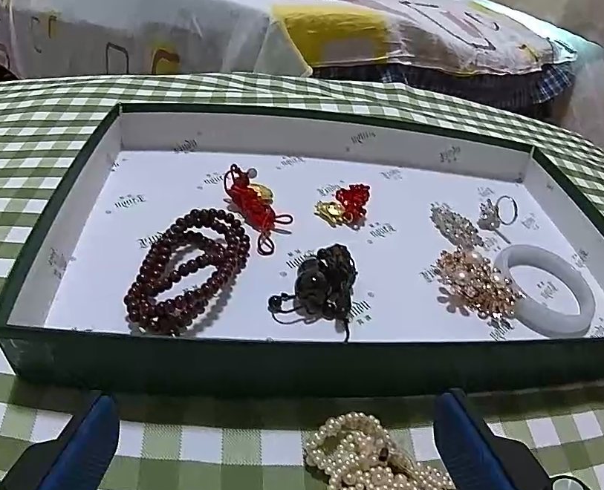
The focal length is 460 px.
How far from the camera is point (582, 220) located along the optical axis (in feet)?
0.935

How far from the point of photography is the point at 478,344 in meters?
0.158

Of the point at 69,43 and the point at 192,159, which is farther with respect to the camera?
the point at 69,43

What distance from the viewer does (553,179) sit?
0.321 meters

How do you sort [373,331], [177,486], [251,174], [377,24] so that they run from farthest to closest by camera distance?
[377,24]
[251,174]
[373,331]
[177,486]

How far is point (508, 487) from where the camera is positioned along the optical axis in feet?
0.235

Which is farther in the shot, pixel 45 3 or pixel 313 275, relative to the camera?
pixel 45 3

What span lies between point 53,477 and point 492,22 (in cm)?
153.7

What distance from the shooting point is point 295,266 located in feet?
0.764

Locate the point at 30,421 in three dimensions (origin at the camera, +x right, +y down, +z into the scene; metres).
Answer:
(-0.102, 0.065, 0.141)

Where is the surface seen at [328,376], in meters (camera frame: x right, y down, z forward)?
(0.010, 0.047, 0.160)

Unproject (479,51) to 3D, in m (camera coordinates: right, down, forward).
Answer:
(0.410, -0.448, 0.933)

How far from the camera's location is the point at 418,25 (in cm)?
72.6

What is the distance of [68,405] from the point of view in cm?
15.0

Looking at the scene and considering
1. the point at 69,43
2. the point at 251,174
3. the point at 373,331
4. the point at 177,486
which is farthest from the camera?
the point at 69,43

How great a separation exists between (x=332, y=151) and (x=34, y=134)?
9.62 inches

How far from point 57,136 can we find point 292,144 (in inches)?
7.43

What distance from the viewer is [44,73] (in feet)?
3.611

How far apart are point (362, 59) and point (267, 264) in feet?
1.683

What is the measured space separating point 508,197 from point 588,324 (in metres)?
0.140

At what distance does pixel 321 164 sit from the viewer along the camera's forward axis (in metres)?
0.325

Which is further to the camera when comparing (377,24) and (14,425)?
(377,24)

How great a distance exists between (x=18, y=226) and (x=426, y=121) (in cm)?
35.6
